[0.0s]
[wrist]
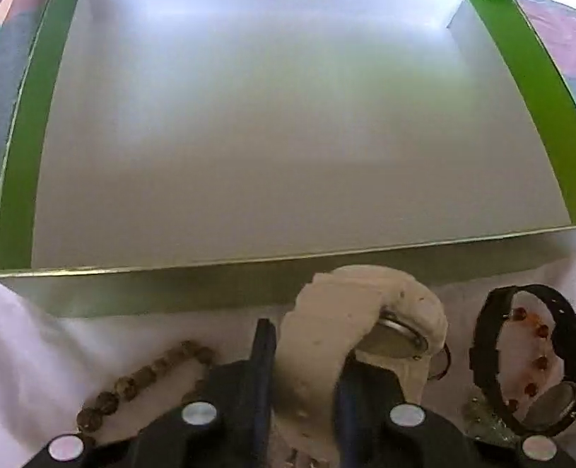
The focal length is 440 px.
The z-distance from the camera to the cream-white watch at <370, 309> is 10.6 cm.
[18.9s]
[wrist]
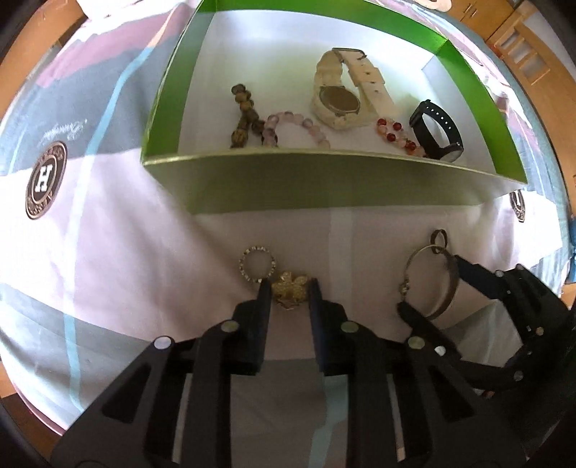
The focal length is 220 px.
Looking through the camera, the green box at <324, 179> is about 9.6 cm away.
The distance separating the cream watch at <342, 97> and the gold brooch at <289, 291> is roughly 14.7 cm.
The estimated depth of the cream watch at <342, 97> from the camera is 14.8 cm.
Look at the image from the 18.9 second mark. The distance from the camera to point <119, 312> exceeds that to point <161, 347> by 4.7 cm.
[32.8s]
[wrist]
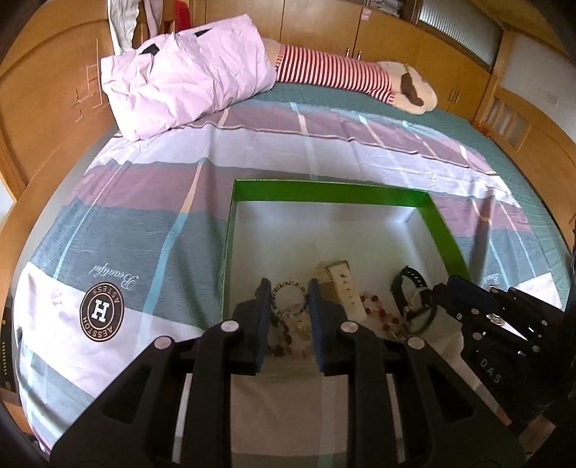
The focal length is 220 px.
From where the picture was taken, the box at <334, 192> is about 27.6 cm away.
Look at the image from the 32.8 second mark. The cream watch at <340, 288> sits 19.7 cm from the camera.
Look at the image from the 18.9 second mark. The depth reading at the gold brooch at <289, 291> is 12.1 cm.
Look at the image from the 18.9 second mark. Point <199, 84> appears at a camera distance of 14.9 cm.
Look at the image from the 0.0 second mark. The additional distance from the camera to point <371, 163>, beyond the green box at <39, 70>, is 8.1 cm.
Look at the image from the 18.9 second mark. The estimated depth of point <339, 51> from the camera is 11.0 cm.
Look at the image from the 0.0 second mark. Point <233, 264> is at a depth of 13.6 cm.
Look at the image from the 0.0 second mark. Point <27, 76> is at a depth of 15.0 cm.
